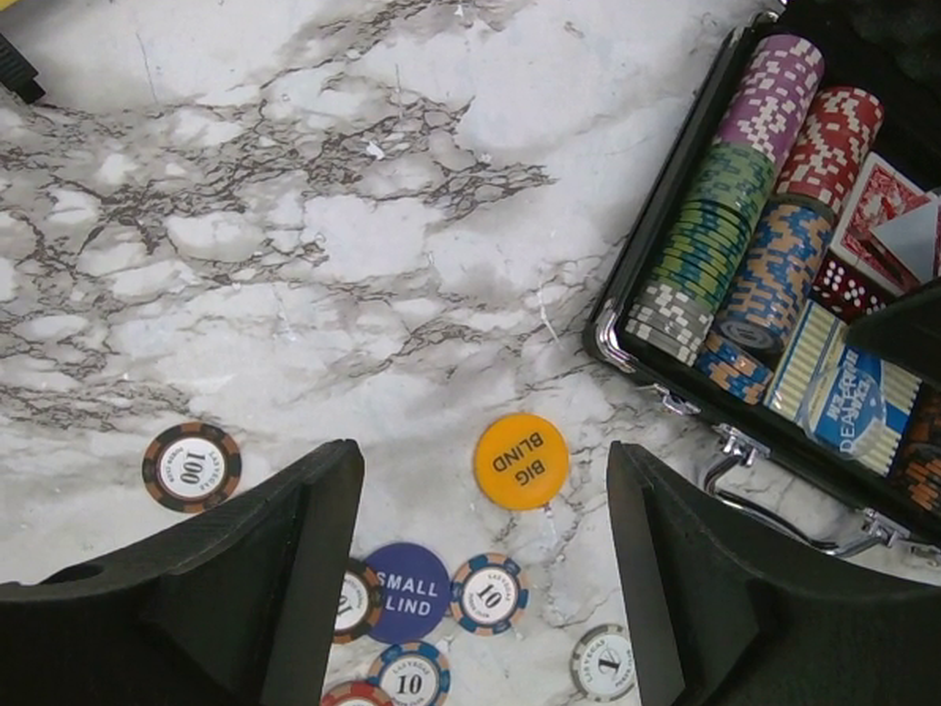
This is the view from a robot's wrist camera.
> sideways offset the orange-yellow disc near [521, 457] vs gripper
[centimeters]
Right: 1.3 cm
> How much more must the gripper move forward for its fingers to be level with the orange-yellow disc near [521, 457]? [centimeters]
8.9 cm
